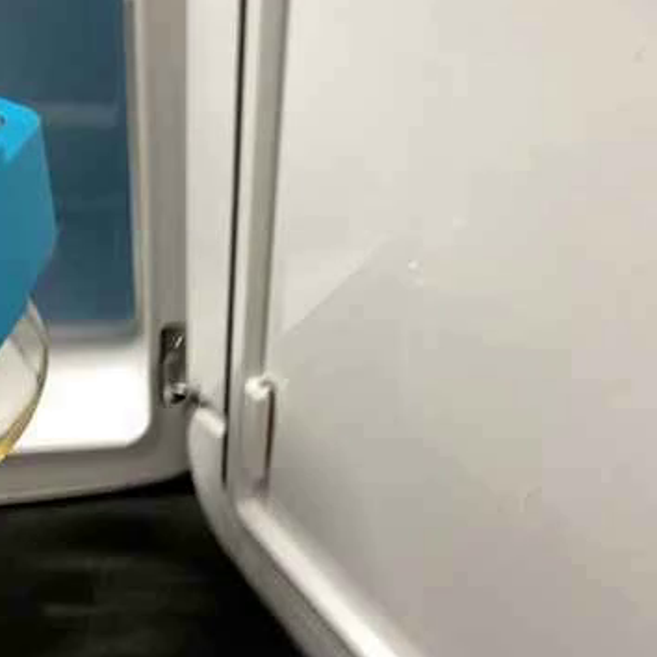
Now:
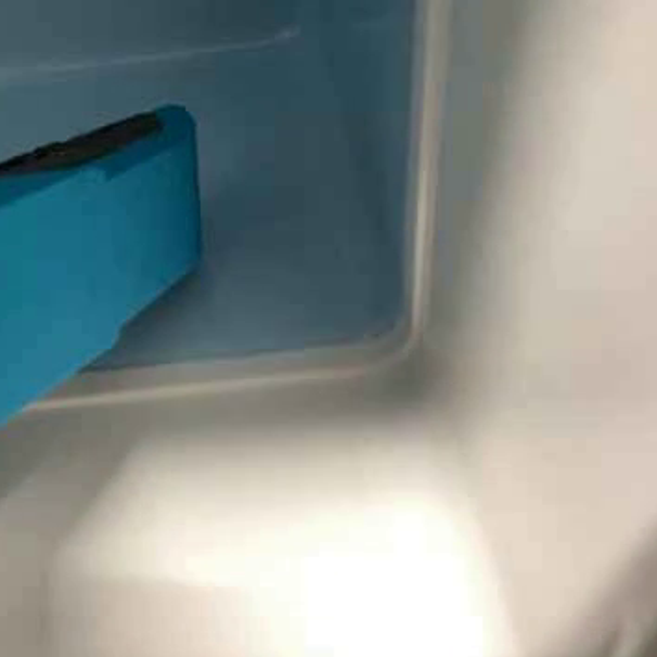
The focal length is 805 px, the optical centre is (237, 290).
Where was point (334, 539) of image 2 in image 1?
[90, 380]
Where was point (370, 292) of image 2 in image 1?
[123, 300]
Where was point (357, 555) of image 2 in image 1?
[97, 384]
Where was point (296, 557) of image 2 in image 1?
[73, 384]
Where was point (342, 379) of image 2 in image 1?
[105, 332]
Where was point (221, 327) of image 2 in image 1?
[55, 311]
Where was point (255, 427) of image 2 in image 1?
[64, 347]
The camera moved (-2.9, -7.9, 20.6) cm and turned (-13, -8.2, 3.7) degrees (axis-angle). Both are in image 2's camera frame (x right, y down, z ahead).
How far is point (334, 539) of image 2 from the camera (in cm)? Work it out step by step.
In image 1: (90, 380)
Lens distortion: small
Without the rotation = (90, 380) rotated by (13, 8.2, -3.7) degrees = (207, 202)
Parallax in y = 202 - 539 = -337 px
Pixels from centre = 202 - 290 = -88 px
Depth = (focal length × move down - pixels from centre × move ahead) / parallax = (805 × (-7.9) - (-88) × 20.6) / (-337) = (-6359.5 - (-1812.8)) / (-337) = -4546.7 / (-337) = 13.5 cm
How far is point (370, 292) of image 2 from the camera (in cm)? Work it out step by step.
In image 1: (123, 300)
Lens distortion: small
Without the rotation = (123, 300) rotated by (13, 8.2, -3.7) degrees = (233, 119)
Parallax in y = 119 - 292 = -173 px
Pixels from centre = 119 - 290 = -171 px
Depth = (focal length × move down - pixels from centre × move ahead) / parallax = (805 × (-7.9) - (-171) × 20.6) / (-173) = (-6359.5 - (-3522.6)) / (-173) = -2836.9 / (-173) = 16.4 cm
